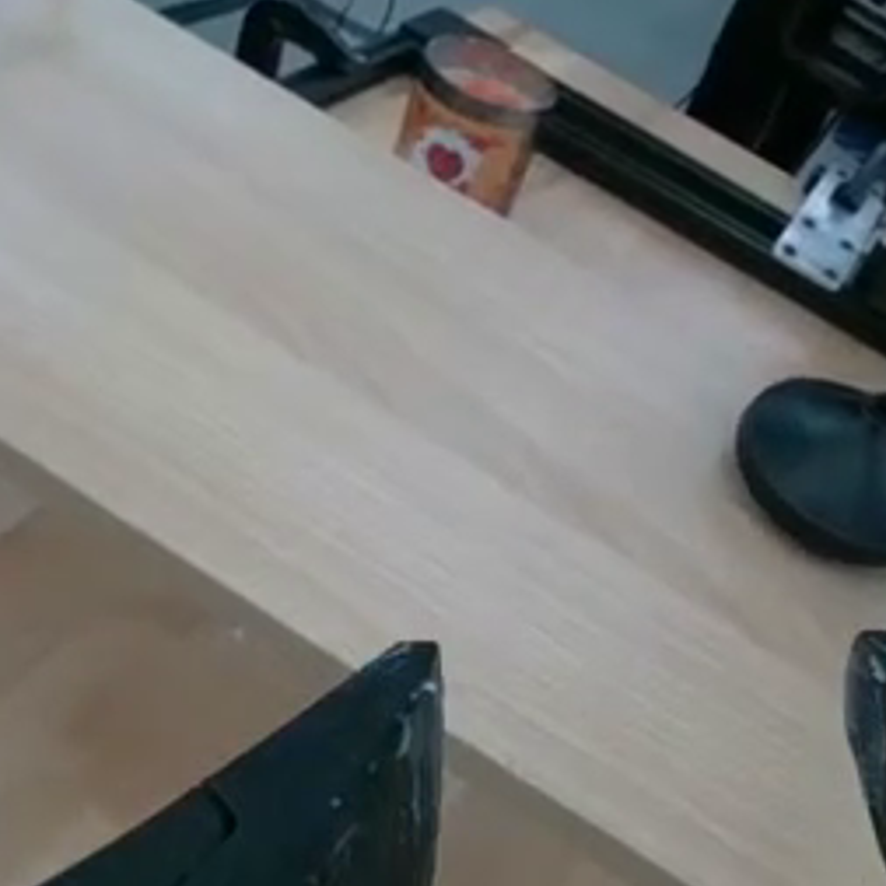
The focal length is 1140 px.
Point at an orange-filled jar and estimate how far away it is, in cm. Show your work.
Pixel: (481, 96)
Edge pixels: (411, 93), (531, 140)
Size in the image = sqrt((531 - 411)**2 + (140 - 93)**2) = 129 px
Real size ~ 7.0 cm
Depth = focal length * real size / size in the image = 1140 * 7.0 / 129 = 61.9 cm
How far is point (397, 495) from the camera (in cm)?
28.1
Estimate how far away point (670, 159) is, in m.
0.78
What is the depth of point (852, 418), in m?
0.35
